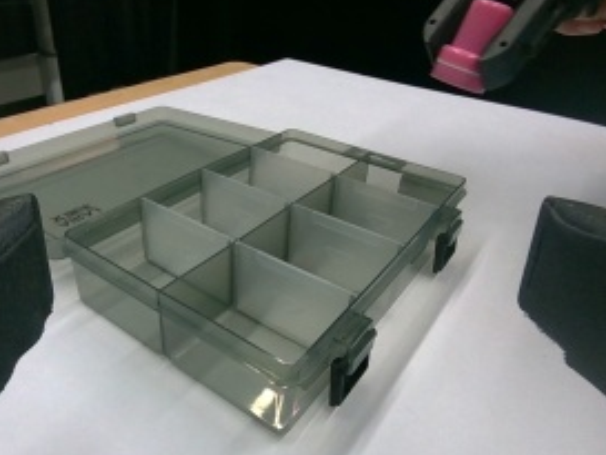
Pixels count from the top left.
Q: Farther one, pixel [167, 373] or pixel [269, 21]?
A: pixel [269, 21]
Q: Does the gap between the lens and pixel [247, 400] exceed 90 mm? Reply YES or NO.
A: YES
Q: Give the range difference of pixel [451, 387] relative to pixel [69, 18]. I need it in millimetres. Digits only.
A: -1442
